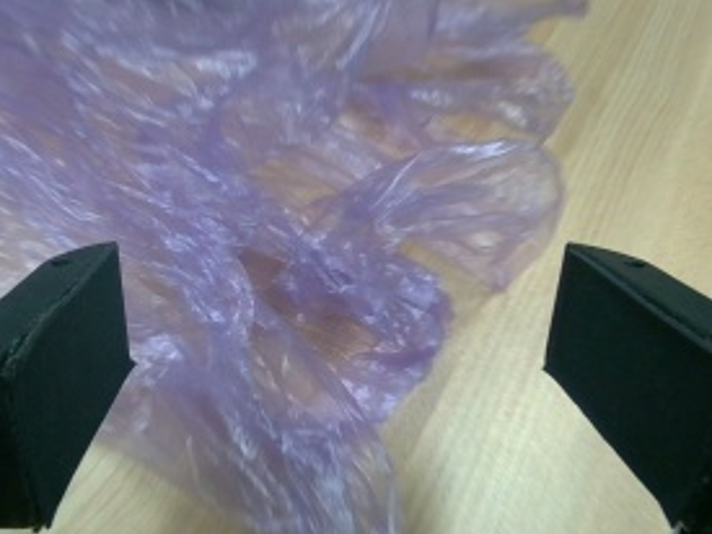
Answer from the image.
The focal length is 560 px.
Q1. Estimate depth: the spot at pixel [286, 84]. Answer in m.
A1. I'd estimate 0.197 m.

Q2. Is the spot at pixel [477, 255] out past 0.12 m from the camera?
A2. yes

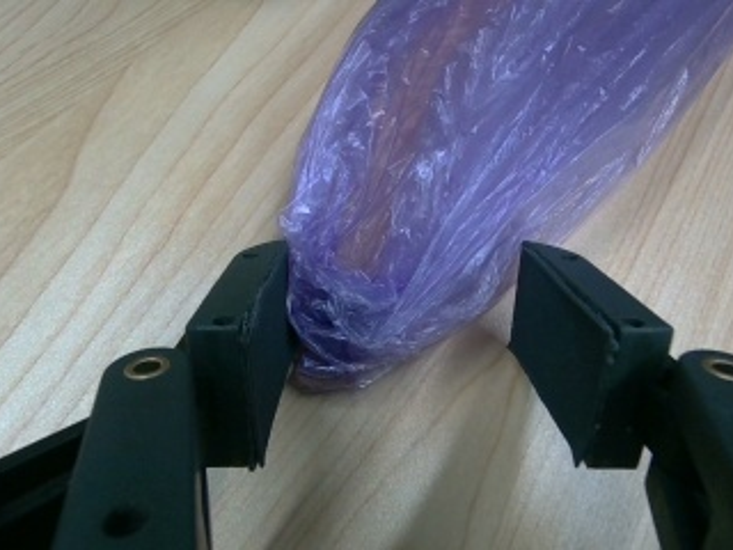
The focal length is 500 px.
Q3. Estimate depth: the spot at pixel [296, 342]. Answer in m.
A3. I'd estimate 0.094 m.

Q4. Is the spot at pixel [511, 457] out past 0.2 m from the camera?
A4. no

